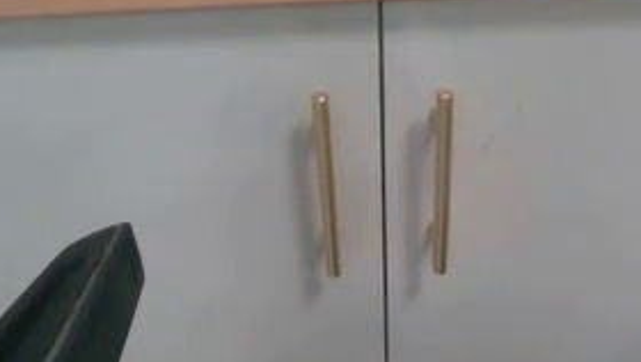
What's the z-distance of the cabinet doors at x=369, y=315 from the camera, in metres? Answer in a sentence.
Seen from the camera, the cabinet doors at x=369, y=315 lies at a depth of 0.616 metres.
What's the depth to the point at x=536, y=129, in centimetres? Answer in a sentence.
In this image, the depth of the point at x=536, y=129 is roughly 52.3 centimetres.
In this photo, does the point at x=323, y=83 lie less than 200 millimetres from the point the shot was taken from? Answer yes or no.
No
